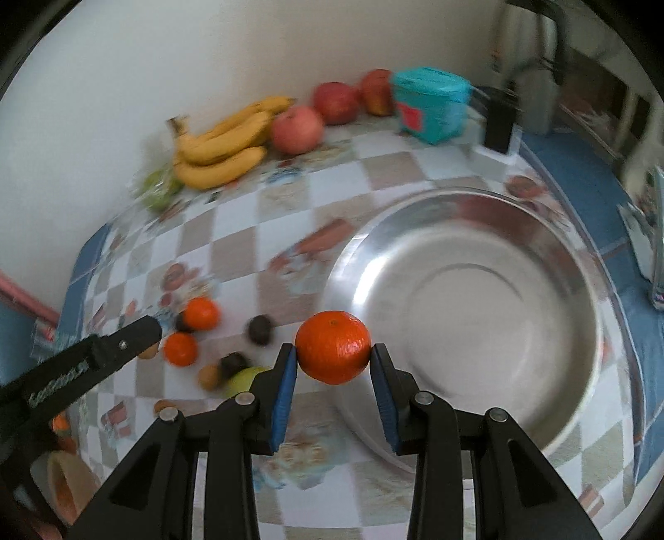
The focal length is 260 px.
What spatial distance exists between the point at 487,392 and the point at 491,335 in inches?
1.80

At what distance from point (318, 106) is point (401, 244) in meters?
0.256

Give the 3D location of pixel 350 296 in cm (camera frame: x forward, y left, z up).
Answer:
(19.8, -1.5, -0.9)

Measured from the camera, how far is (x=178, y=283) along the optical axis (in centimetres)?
27.9

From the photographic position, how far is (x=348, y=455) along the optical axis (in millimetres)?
160

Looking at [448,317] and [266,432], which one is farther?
[448,317]

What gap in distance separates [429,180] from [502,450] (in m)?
0.261

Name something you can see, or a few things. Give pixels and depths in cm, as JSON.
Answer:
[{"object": "small brown fruit", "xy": [208, 376], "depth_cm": 19.6}, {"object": "orange mandarin", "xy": [333, 347], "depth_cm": 11.1}, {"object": "steel dish", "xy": [477, 332], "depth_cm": 17.3}]

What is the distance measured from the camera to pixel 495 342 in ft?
0.544

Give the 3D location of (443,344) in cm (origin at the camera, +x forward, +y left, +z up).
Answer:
(17.8, -8.6, -4.5)

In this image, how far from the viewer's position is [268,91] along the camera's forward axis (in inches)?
13.10

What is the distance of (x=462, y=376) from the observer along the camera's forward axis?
163mm

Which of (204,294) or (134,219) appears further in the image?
(134,219)

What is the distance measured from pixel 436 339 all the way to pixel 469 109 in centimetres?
37.8

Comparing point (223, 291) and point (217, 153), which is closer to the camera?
point (223, 291)

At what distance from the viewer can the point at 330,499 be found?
146mm

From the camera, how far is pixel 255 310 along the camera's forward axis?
0.764 feet

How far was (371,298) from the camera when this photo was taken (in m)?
0.206
